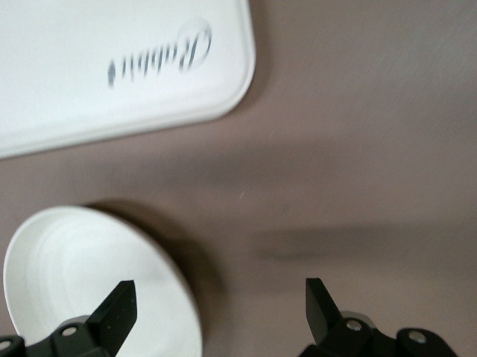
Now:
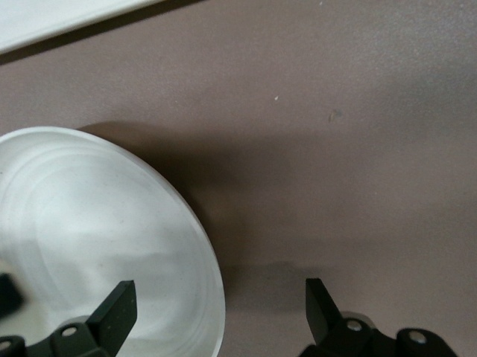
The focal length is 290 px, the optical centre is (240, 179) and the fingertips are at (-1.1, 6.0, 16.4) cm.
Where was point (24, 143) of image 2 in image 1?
[45, 220]
